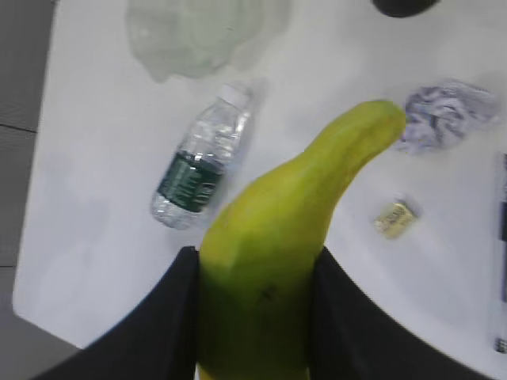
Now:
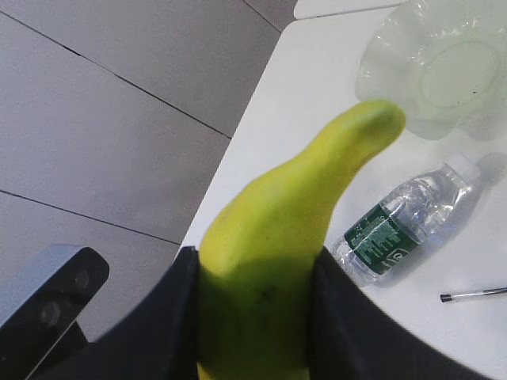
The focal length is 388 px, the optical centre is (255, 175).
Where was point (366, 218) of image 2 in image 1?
[170, 167]
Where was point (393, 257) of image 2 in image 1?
[202, 193]
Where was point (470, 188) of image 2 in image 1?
[247, 114]
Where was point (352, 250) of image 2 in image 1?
[167, 200]
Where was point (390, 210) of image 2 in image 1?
[187, 152]
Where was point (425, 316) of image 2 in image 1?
hidden
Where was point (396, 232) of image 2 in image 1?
[196, 169]
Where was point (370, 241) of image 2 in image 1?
[177, 185]
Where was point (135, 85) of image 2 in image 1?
out of view
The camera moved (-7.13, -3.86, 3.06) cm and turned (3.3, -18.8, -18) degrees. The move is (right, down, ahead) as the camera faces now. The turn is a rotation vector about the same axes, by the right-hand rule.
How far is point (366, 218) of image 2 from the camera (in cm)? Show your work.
Match in image 1: (170, 167)
Lens distortion: small
Without the rotation = (170, 167) rotated by (-3.3, 18.8, 18) degrees = (300, 183)
Disparity in x = 300 − 366 = -66 px
Pixels from centre = 300 − 255 = 45 px
Depth = (focal length × move right − pixels from centre × move ahead) / disparity = (388 × (-7.13) − 45 × 3.06) / (-66) = (-2766.44 − 137.7) / (-66) = -2904.14 / (-66) = 44.0 cm
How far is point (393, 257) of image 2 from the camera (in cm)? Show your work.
Match in image 1: (202, 193)
Lens distortion: small
Without the rotation = (202, 193) rotated by (-3.3, 18.8, 18) degrees = (322, 218)
Disparity in x = 322 − 393 = -71 px
Pixels from centre = 322 − 255 = 67 px
Depth = (focal length × move right − pixels from centre × move ahead) / disparity = (388 × (-7.13) − 67 × 3.06) / (-71) = (-2766.44 − 205.02) / (-71) = -2971.46 / (-71) = 41.9 cm
